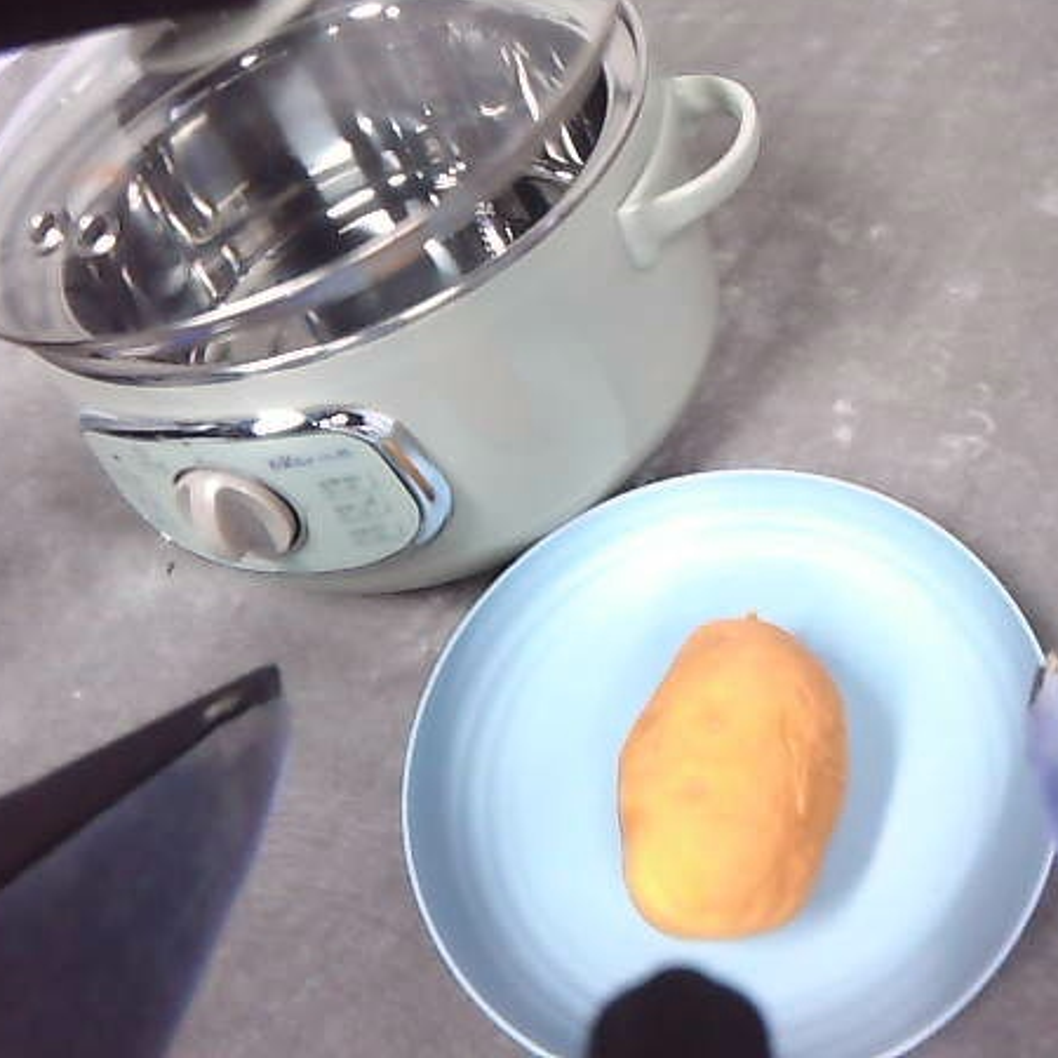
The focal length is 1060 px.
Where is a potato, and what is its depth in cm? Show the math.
Position in the image: (734, 751)
Edges: (733, 619), (733, 936)
Size in the image = 936 - 619 = 317 px
Real size ≈ 8.7 cm
Depth = focal length * real size / size in the image = 1060 * 8.7 / 317 = 29.1 cm
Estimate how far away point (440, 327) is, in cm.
30.9
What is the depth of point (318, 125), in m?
0.445
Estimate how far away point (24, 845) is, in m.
0.085
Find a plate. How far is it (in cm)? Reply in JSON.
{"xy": [939, 856], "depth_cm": 30.8}
